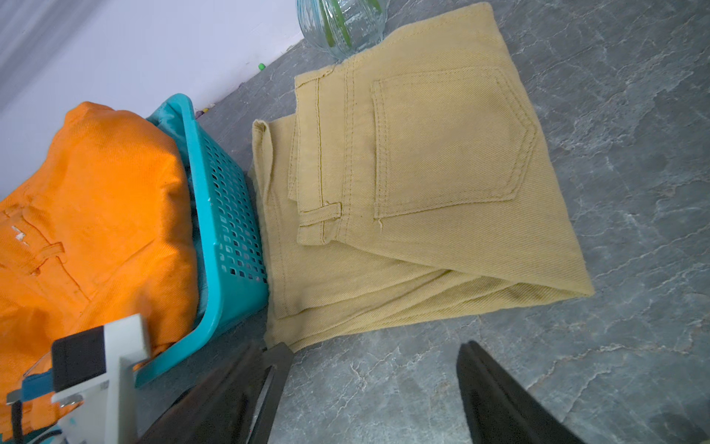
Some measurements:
end effector lateral offset to the basket seen at 227,228 (centimeters; positive means left)	11.6
tool tip to the basket seen at 227,228 along axis (centimeters)	13.4
